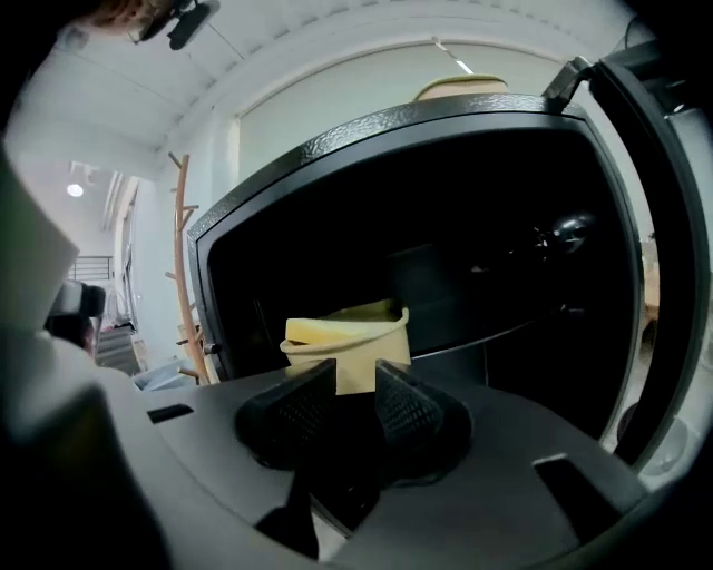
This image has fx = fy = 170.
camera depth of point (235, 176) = 35in.
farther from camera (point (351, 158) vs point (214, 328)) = Point (214, 328).
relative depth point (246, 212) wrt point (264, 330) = -2in.
